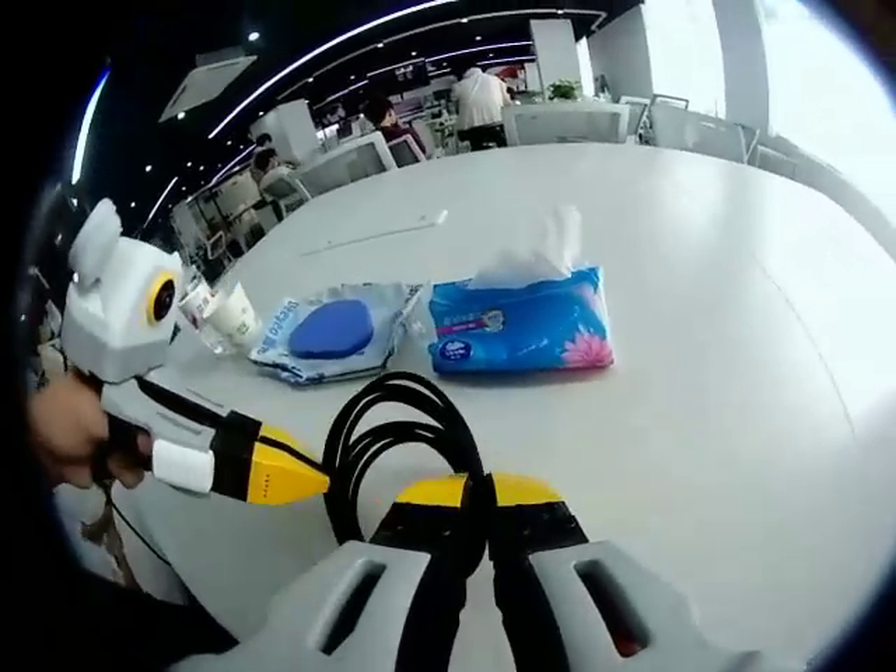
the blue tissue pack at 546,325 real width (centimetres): 5.9
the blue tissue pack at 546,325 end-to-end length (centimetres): 12.8
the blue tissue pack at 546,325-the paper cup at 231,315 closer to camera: blue tissue pack
